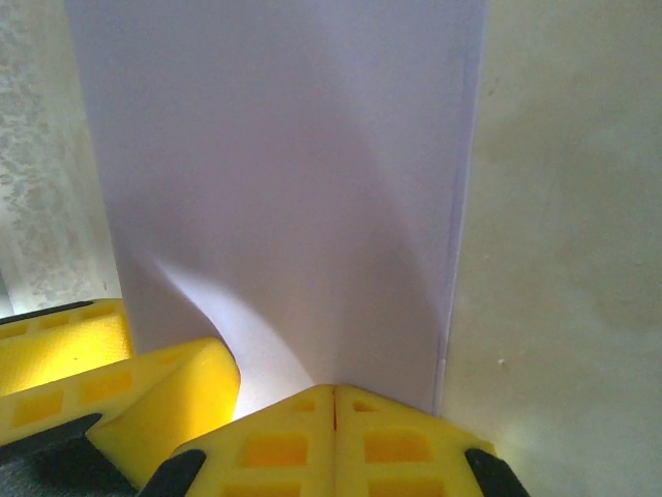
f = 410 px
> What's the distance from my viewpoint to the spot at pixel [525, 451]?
approx. 6.4 centimetres
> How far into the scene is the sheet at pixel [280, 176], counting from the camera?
approx. 8.2 centimetres
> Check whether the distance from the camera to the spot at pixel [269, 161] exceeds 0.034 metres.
yes
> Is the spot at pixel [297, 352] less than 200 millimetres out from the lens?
yes
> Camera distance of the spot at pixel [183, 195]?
approx. 9.6 centimetres
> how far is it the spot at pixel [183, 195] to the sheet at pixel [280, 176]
approx. 2.9 centimetres
